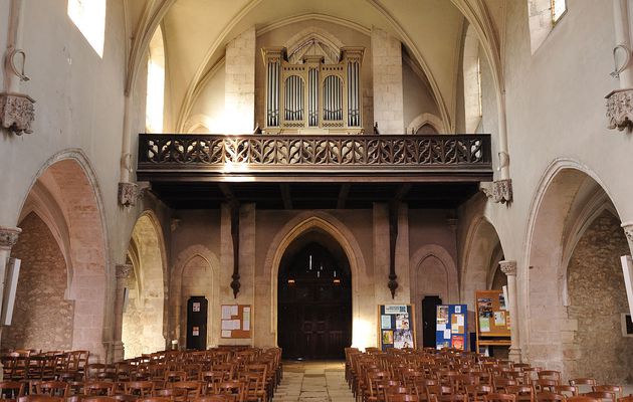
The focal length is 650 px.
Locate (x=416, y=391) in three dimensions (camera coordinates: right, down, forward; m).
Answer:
(1.28, 2.44, 8.38)

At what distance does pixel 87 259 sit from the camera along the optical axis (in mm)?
13875

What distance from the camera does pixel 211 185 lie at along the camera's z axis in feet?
56.3

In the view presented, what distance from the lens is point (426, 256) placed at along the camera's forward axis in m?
20.5

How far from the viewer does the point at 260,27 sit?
21141mm

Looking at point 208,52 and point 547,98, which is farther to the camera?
point 208,52

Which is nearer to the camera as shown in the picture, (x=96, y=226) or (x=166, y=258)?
(x=96, y=226)

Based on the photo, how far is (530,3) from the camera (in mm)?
13148

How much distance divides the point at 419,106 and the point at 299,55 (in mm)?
4221

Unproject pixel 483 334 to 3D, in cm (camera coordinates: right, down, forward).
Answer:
(409, 325, 1598)

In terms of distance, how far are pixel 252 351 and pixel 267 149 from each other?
488cm

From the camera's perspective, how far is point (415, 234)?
20.6 meters

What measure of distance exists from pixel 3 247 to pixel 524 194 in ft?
32.6

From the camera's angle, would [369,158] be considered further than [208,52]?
No

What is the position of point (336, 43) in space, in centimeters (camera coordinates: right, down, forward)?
(64, -516, 2147)

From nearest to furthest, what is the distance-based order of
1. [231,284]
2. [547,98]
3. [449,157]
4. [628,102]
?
[628,102] → [547,98] → [449,157] → [231,284]

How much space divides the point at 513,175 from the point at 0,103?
34.0 ft

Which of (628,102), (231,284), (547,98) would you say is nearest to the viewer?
(628,102)

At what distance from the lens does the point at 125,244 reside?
15.1 metres

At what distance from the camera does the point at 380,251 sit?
20.1m

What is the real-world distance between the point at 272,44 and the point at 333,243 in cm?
745

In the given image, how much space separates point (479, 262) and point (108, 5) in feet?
40.4

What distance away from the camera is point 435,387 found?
27.7ft
